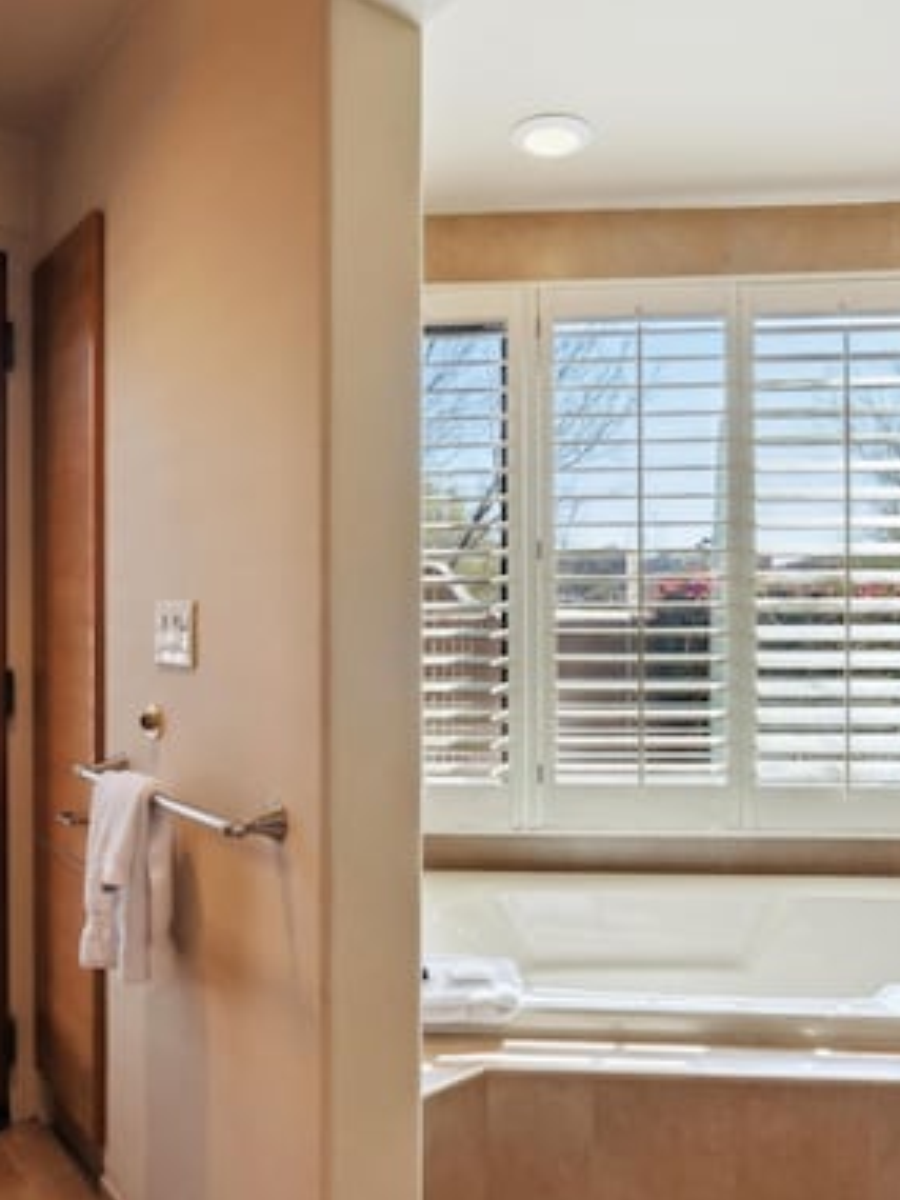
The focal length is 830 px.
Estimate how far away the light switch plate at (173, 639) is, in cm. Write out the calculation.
Opposite edges: (175, 599), (175, 669)
Real span: about 12.2 cm
Span in pixels = 669 - 599 = 70 px
Distance = focal length * real span / span in pixels = 830 * 12.2 / 70 = 144.7 cm
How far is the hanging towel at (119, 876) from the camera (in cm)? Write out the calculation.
Opposite edges: (126, 770), (125, 981)
Real span: about 34.9 cm
Span in pixels = sqrt((126 - 125)^2 + (981 - 770)^2) = 211 px
Distance = focal length * real span / span in pixels = 830 * 34.9 / 211 = 137.3 cm
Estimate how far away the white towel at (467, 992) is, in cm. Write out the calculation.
Opposite edges: (421, 992), (526, 993)
Real span: about 19.4 cm
Span in pixels = sqrt((526 - 421)^2 + (993 - 992)^2) = 105 px
Distance = focal length * real span / span in pixels = 830 * 19.4 / 105 = 153.4 cm
